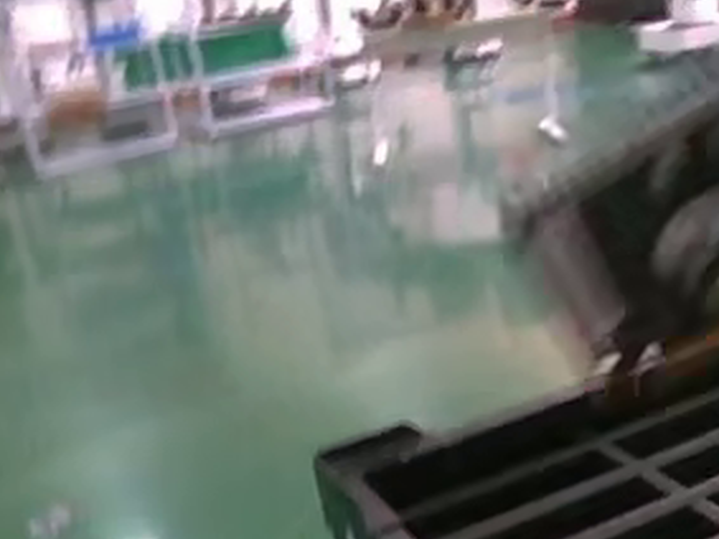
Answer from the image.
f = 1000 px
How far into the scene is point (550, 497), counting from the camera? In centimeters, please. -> 51.8 cm.
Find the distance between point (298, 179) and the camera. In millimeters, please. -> 5196 mm.
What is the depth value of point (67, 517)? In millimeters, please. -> 2294 mm.
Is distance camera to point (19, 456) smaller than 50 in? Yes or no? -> No.
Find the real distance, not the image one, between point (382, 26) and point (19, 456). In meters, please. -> 3.259 m.
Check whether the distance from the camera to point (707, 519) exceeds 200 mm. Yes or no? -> Yes.
